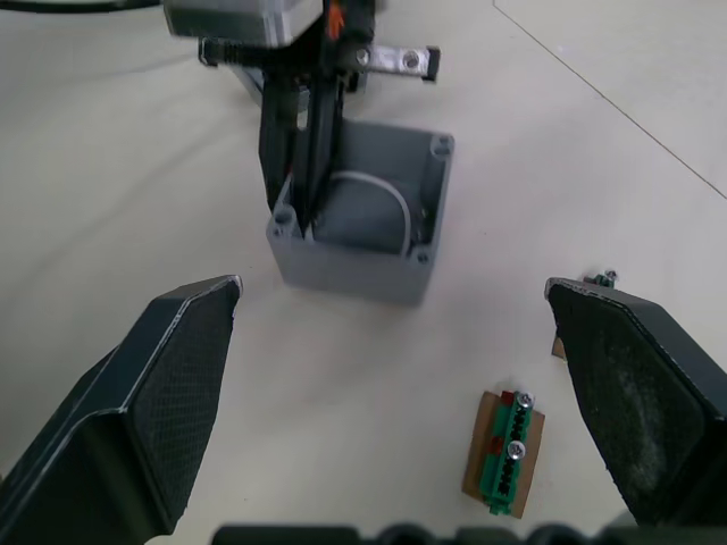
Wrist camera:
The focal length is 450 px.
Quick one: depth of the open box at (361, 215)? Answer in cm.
21.7 centimetres.
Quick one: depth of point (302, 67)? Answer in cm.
17.1 centimetres.
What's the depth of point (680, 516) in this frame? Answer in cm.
6.2 centimetres.
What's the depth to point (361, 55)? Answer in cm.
17.3 centimetres.
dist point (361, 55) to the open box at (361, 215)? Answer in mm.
72 millimetres.
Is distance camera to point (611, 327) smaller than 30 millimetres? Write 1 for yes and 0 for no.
0
